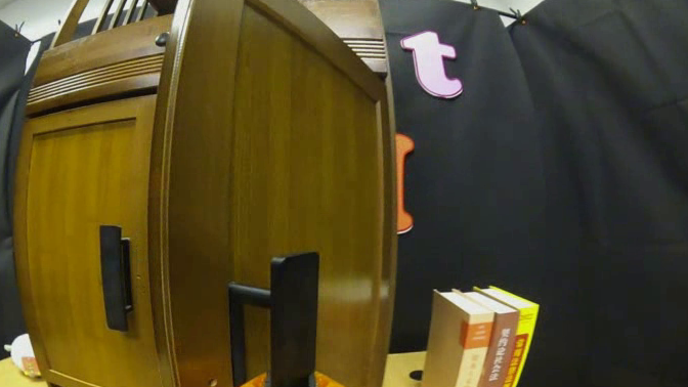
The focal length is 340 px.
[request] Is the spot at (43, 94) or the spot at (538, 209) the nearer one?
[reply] the spot at (43, 94)
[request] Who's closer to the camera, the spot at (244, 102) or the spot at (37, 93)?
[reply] the spot at (244, 102)
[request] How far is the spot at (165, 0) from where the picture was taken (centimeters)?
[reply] 72.3 centimetres
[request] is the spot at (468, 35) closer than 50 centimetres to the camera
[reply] no
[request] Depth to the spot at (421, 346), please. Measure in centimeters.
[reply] 89.1 centimetres
